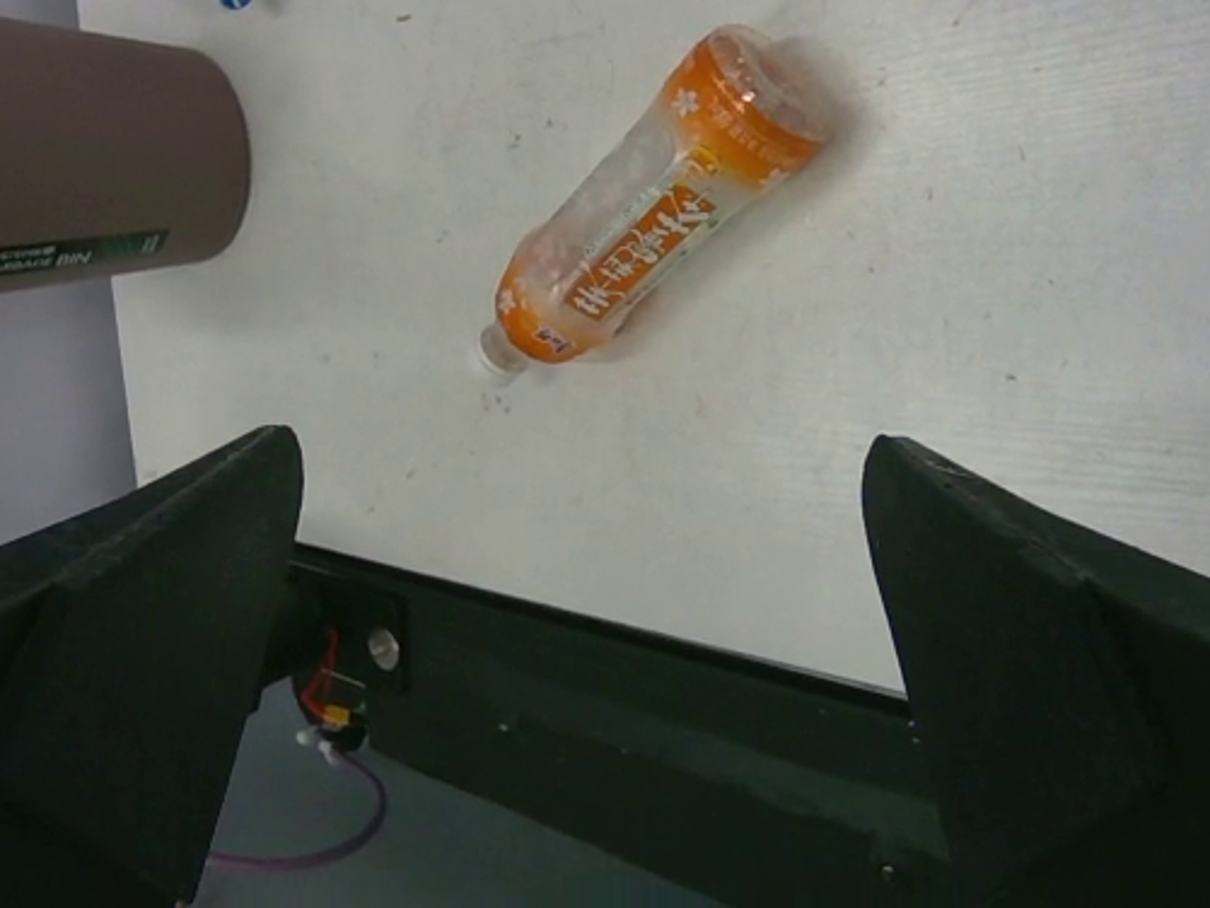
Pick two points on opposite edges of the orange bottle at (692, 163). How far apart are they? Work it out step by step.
Real span ≈ 21.3 cm
Opposite edges: (493, 363), (803, 54)
Span in the image = √((803 − 493)² + (363 − 54)²) = 438 px
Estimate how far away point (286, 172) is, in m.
0.645
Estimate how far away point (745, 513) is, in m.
0.464
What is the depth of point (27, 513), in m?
0.809
